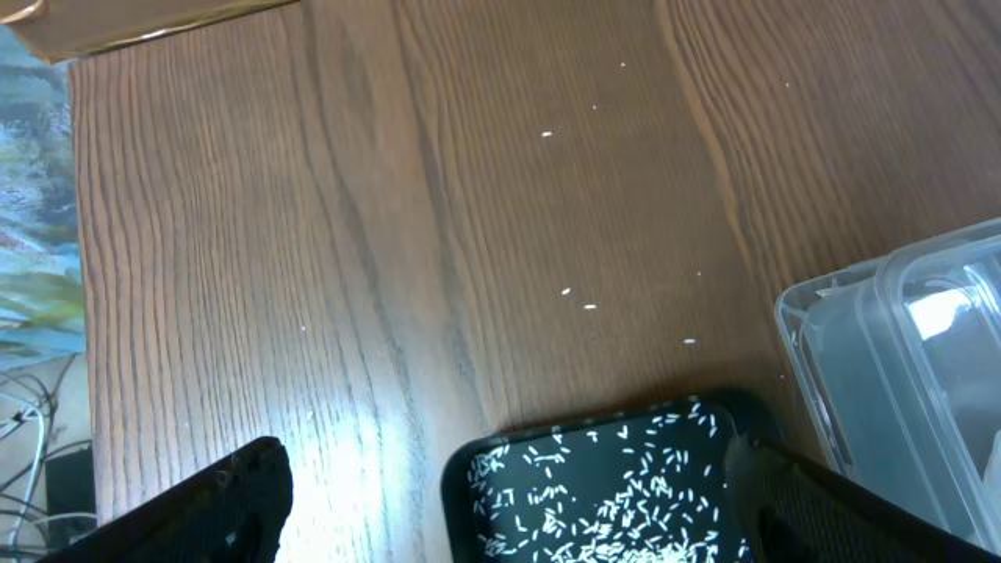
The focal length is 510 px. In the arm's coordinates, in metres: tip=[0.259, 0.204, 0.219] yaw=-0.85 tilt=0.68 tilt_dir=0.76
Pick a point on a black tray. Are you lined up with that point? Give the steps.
Black tray: at (588, 466)
Going straight down, the gripper lands at: (512, 415)
Gap right in the image ≈ 0.047 m
Gap up in the image ≈ -0.030 m
Image right, in the arm's axes = (cos(yaw), sin(yaw)) = (cos(-0.85), sin(-0.85)) = (0.660, -0.751)
Image up, in the arm's axes = (-sin(yaw), cos(yaw)) = (0.751, 0.660)
Move = gap right × image right + gap up × image up = 0.047 × (0.660, -0.751) + (-0.030) × (0.751, 0.660) = (0.008, -0.055) m
Goal = tip + move = (0.259, 0.204) + (0.008, -0.055) = (0.267, 0.149) m
Distance to move = √(0.008² + (-0.055)²) = 0.056 m
Lined up (within 0.02 m)? 0.056 ≥ 0.02, so no
